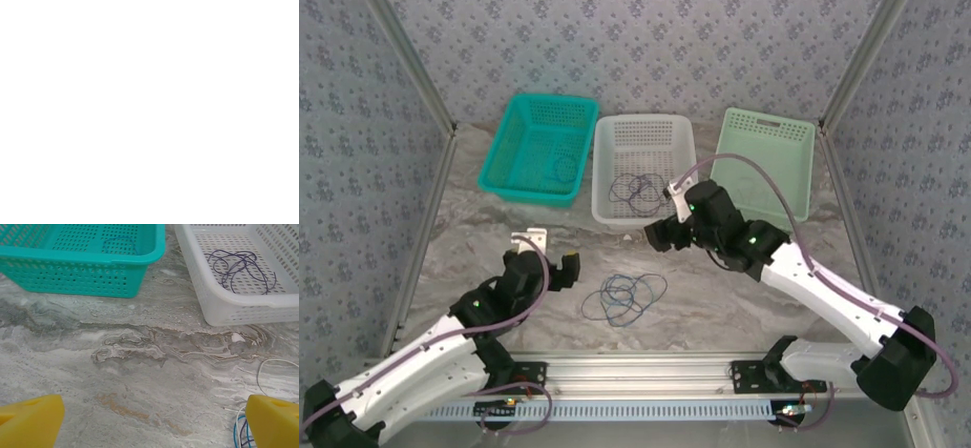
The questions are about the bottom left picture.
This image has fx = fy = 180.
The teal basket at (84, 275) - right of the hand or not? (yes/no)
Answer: no
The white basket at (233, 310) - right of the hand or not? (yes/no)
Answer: yes
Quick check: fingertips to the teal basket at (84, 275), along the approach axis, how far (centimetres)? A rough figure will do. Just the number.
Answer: 20
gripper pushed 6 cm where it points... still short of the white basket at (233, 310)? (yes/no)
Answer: yes
